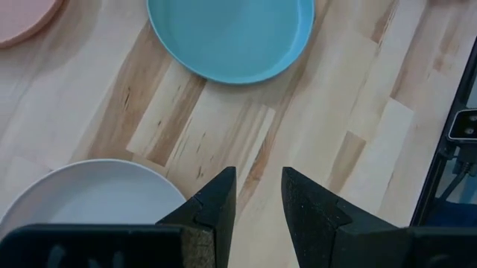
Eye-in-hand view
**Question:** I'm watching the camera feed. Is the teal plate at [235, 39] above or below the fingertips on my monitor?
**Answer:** above

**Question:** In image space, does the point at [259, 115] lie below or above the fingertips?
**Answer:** above

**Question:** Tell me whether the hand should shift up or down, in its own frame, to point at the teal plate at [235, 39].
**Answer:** up

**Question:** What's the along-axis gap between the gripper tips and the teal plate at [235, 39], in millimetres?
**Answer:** approx. 207 millimetres

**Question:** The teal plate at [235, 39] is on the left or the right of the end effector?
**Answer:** left

